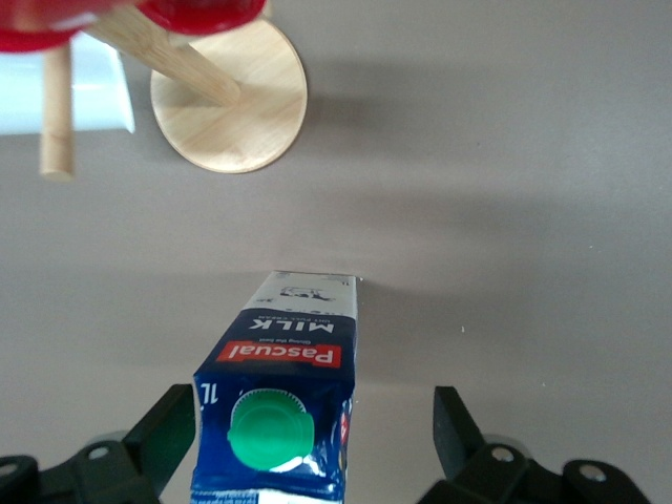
[request] Camera-to-green cap at pixel <271, 433> range, in inches?
[reply] 6.6
[request] Operator question: how far should I jog the arm left/right and up/down to center on the green cap at pixel <271, 433>, in inches? Positive means left and up.
[reply] [+0.7, -0.4]
